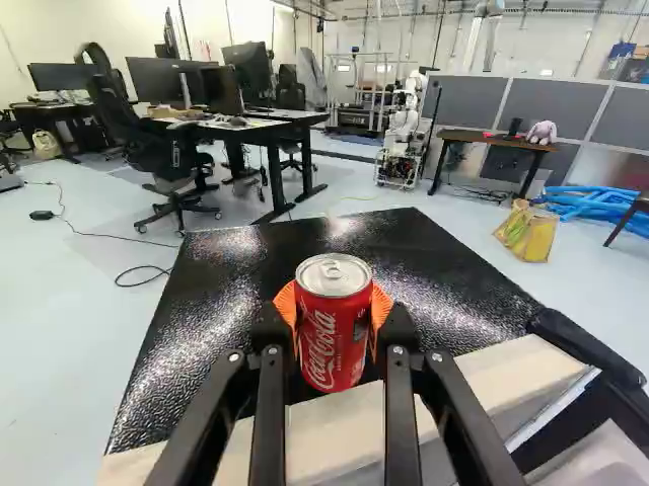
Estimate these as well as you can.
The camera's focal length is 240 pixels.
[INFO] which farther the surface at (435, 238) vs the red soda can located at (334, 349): The surface at (435, 238).
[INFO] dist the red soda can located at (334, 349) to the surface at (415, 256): 0.26 meters.
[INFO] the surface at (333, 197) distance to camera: 2.69 meters.
